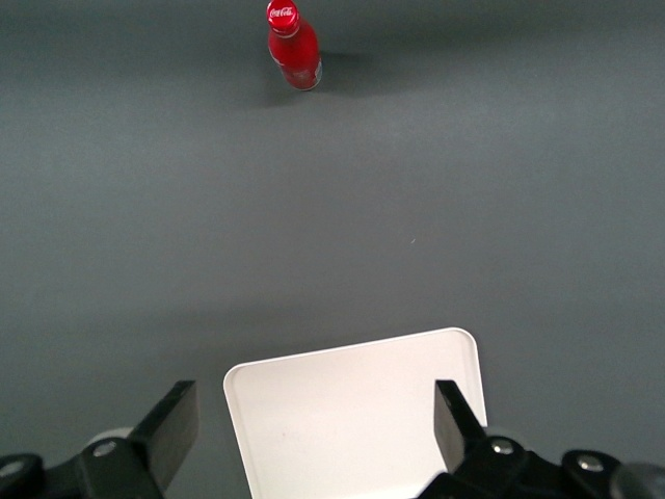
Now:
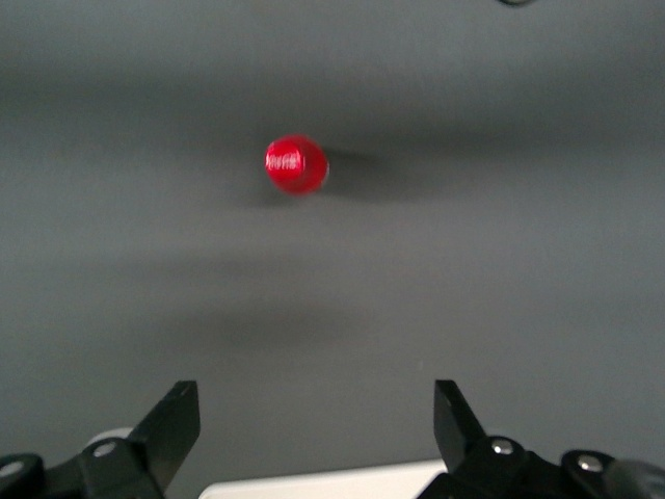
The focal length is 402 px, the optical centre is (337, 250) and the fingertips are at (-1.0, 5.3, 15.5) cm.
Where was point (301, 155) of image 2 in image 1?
[296, 8]
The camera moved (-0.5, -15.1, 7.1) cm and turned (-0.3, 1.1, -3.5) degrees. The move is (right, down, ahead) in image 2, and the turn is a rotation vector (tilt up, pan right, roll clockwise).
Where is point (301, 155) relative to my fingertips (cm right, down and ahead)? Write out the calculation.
In image 1: (296, 8)
Lens distortion: small
Without the rotation = (296, 8) rotated by (0.3, -1.1, 3.5) degrees = (303, 2)
Shift in y = 2 - 155 = -153 px
Pixels from centre = 2 - 250 = -248 px
Depth = (focal length · move down - pixels from centre · move ahead) / shift = (402 · (-15.1) - (-248) · 7.1) / (-153) = (-6070.2 - (-1760.8)) / (-153) = -4309.4 / (-153) = 28.2 cm
Right of the camera = (x - centre x) · depth / focal length = (301 - 337) · 28.2 / 402 = -2.5 cm
Down from the camera = (y - centre y) · depth / focal length = (155 - 250) · 28.2 / 402 = -6.7 cm
From the fingertips = (right, down, depth) - fingertips = (-2.5, -6.7, 28.2) - (-1.0, 5.3, 15.5) = (-1.5, -12.0, 12.7) cm
Between the fingers? no
